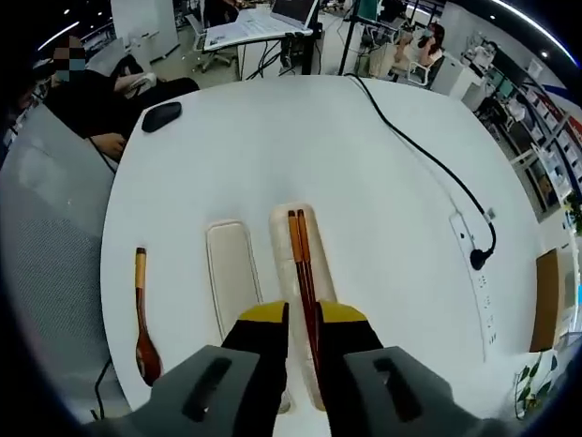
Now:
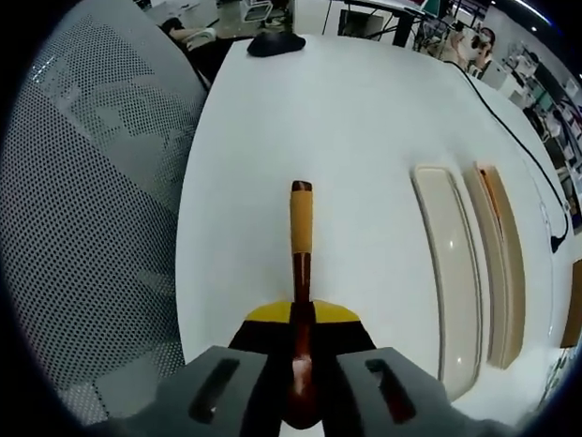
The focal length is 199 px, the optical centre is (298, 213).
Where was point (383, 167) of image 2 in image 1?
[187, 231]
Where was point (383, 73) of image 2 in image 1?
[234, 126]
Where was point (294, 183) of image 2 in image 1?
[137, 249]
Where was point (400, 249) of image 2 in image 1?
[187, 289]
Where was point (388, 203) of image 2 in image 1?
[183, 258]
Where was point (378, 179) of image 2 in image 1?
[181, 241]
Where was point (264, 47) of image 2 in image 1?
[153, 123]
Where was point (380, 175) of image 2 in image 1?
[183, 238]
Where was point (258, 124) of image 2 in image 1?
[131, 206]
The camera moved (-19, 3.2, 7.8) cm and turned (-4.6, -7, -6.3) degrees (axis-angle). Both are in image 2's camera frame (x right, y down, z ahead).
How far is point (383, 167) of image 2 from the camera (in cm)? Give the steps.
Same point in image 1: (187, 231)
Lens distortion: too large to triangulate
Depth by eye ~ 16.3 cm
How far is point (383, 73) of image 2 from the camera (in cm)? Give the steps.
Same point in image 1: (234, 126)
Lens distortion: too large to triangulate
Depth by eye ~ 23.5 cm
